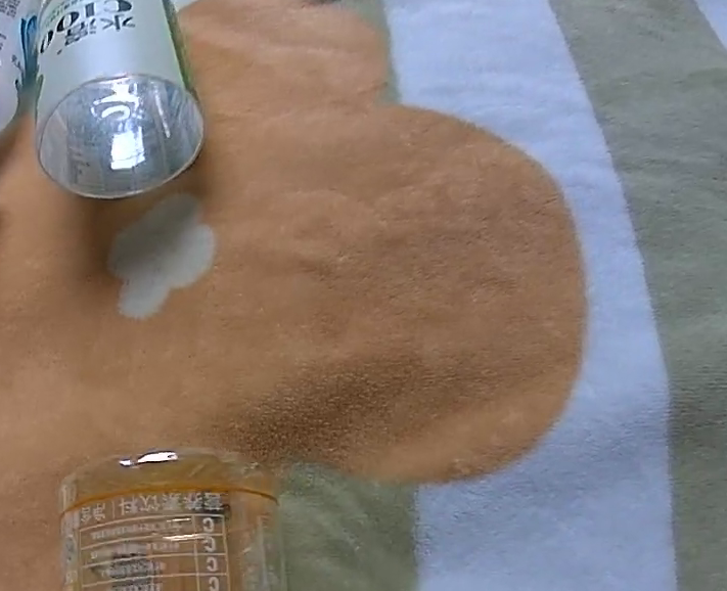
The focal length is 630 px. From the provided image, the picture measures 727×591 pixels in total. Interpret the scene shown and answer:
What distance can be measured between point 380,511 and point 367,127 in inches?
5.14

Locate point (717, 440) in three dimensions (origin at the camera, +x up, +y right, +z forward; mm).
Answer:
(-33, 100, 151)

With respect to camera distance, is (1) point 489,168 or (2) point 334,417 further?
(1) point 489,168

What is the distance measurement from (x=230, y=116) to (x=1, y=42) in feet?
0.437

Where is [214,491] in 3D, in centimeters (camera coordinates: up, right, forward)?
(-4.5, -3.4, 13.6)

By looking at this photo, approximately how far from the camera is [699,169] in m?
0.191

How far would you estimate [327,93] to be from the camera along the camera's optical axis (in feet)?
0.756

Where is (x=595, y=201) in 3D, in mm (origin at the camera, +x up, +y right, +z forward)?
(33, 74, 190)

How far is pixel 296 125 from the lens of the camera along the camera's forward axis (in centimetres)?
22.6

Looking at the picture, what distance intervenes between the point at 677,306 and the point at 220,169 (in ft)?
0.528

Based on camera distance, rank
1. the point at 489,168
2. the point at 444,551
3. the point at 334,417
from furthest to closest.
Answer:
1. the point at 489,168
2. the point at 334,417
3. the point at 444,551

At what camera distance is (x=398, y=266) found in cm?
19.2

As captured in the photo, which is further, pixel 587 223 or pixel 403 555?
pixel 587 223

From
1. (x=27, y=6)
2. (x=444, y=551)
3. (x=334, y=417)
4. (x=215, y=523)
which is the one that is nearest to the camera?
(x=215, y=523)

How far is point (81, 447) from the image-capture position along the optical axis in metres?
0.190

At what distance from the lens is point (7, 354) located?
0.703 feet

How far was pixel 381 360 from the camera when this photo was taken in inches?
7.09

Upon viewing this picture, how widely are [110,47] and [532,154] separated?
0.146m

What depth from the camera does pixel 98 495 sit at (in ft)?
0.432

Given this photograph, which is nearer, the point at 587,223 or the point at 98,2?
the point at 587,223

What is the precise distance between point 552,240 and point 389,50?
10.4 cm

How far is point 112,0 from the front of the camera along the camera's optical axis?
0.214 m

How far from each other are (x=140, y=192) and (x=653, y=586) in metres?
0.216
